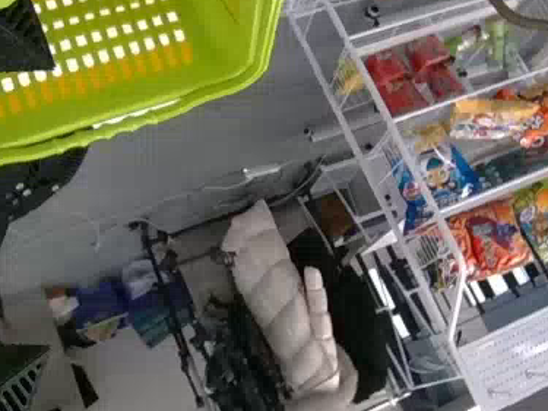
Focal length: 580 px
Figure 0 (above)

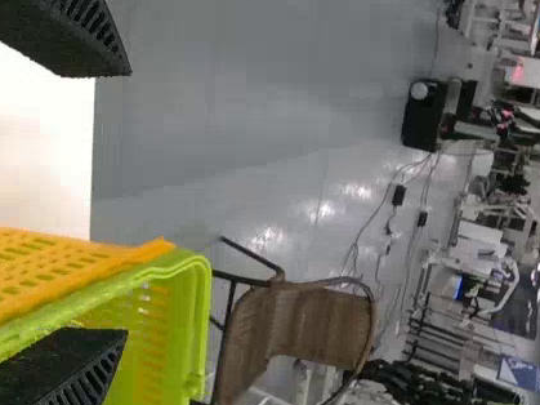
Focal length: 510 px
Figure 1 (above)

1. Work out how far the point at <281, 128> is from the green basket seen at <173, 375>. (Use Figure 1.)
Roughly 2.06 m.
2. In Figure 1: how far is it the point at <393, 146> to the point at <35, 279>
Roughly 4.10 m.
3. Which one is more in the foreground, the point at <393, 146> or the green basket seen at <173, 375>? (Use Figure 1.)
The green basket seen at <173, 375>.
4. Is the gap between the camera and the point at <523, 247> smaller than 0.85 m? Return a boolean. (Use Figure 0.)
False
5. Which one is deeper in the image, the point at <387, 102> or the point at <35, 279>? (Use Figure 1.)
The point at <387, 102>.
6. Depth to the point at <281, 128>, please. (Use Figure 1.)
Roughly 2.44 m.
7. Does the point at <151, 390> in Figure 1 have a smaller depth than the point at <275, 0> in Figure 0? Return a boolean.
False
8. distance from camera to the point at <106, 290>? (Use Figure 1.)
Roughly 0.32 m.
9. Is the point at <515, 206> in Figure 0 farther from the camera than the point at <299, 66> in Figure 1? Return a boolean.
False
